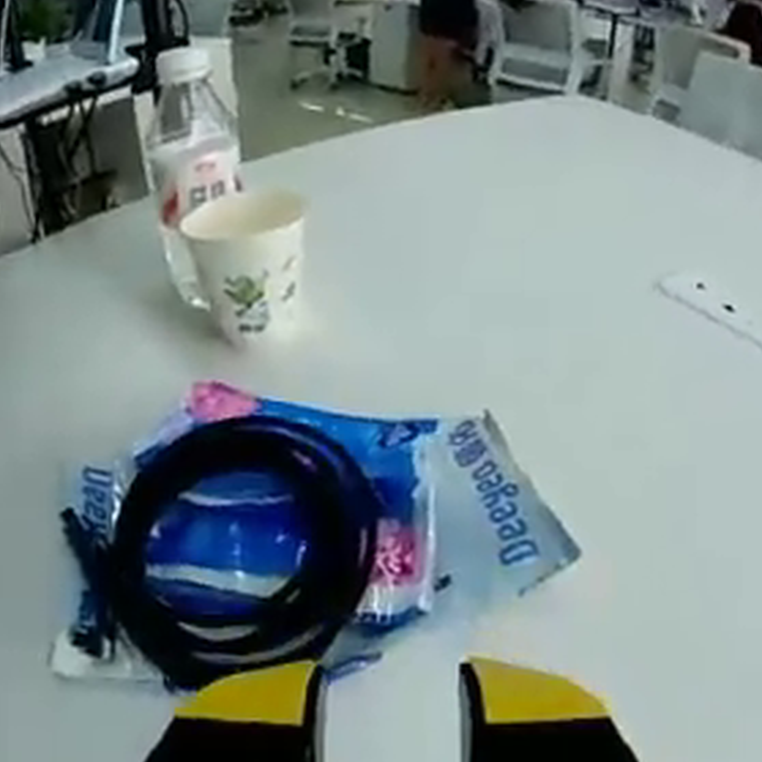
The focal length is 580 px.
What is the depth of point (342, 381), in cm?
32.7
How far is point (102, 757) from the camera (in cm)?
17.1
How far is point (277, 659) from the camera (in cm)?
18.9
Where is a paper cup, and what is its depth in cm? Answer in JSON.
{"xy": [260, 238], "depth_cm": 29.4}
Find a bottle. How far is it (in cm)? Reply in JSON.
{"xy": [195, 137], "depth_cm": 30.4}
